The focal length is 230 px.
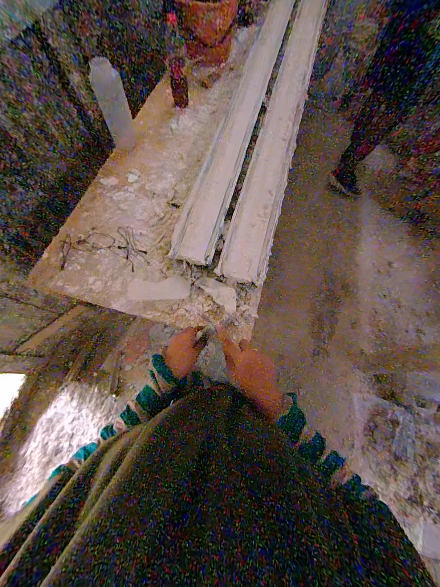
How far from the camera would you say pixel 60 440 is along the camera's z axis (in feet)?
3.707

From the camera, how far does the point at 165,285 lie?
568 mm

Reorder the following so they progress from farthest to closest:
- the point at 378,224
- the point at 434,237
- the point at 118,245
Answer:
1. the point at 118,245
2. the point at 378,224
3. the point at 434,237

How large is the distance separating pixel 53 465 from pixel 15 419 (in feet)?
0.966

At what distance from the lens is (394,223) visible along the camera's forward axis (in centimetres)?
32.6

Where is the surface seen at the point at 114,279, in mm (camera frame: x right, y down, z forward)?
(-272, -37, 581)

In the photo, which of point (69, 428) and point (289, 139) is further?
point (69, 428)

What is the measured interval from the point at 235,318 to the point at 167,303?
0.564 feet

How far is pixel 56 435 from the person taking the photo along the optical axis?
1136mm

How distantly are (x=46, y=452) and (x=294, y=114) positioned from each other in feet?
5.956

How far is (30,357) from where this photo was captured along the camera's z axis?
3.592ft

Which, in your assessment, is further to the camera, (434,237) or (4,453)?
(4,453)

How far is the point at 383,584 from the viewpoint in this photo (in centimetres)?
25.6

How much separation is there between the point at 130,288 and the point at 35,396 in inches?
42.30

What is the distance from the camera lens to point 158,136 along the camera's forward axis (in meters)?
0.779

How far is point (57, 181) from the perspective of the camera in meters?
0.635

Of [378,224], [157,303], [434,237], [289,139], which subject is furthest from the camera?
[289,139]

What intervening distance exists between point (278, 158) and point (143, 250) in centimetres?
50.7

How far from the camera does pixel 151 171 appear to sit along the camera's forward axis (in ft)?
2.369

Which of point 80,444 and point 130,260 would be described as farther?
point 80,444

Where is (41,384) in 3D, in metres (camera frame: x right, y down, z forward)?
(-0.922, 0.472, 1.165)

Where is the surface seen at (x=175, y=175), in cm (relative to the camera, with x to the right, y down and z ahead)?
(-14.2, -37.6, 71.9)

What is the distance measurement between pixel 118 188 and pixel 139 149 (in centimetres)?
18.1
